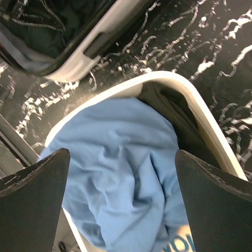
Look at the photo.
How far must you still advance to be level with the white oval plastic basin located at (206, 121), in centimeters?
11.8 cm.
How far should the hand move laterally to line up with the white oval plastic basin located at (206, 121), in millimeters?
Right by 121 mm.
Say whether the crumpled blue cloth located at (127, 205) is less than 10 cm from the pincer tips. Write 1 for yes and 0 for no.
0
